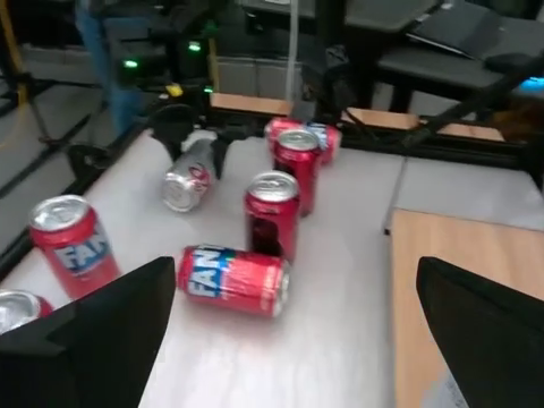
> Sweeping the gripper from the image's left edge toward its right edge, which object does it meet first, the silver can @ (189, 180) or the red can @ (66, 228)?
the red can
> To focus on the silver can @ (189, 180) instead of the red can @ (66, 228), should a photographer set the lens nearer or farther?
farther
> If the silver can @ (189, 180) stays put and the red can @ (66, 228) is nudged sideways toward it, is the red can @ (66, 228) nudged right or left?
right
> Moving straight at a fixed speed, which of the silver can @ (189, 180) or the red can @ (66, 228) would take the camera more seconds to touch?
the silver can
